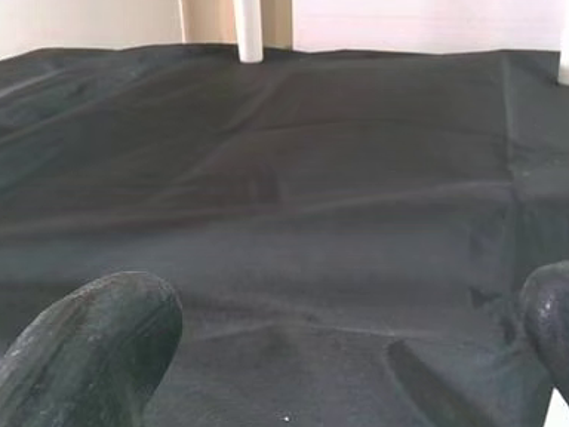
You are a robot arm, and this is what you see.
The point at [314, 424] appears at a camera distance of 6.6 inches.
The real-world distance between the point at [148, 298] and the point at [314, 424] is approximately 3.8 inches.
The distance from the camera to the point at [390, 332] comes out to 7.8 inches.
